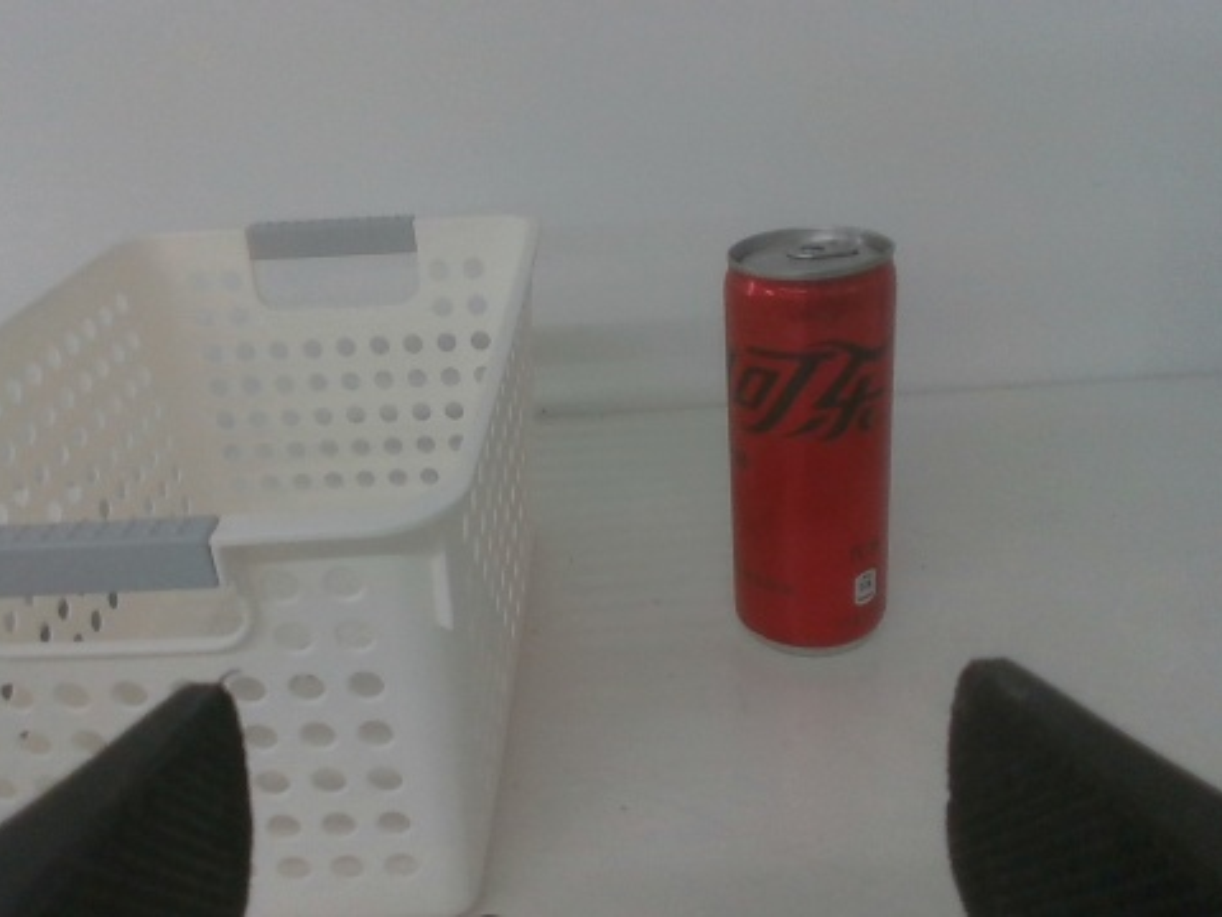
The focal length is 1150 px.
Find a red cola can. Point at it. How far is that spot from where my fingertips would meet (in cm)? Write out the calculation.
Where the fingertips would meet: pixel (611, 742), depth ~ 11.9 cm
Red cola can: pixel (808, 276), depth ~ 35.7 cm
Ahead = object depth - fingertip depth = 35.7 - 11.9 = 23.8 cm
Right of the fingertips ~ 6.8 cm
Down from the fingertips ~ -8.7 cm
Distance = sqrt(ahead**2 + right**2 + down**2) = sqrt(23.8**2 + 6.8**2 + (-8.7)**2) = 26.2 cm
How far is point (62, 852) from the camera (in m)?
0.083
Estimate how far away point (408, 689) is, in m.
0.286
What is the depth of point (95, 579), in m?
0.254
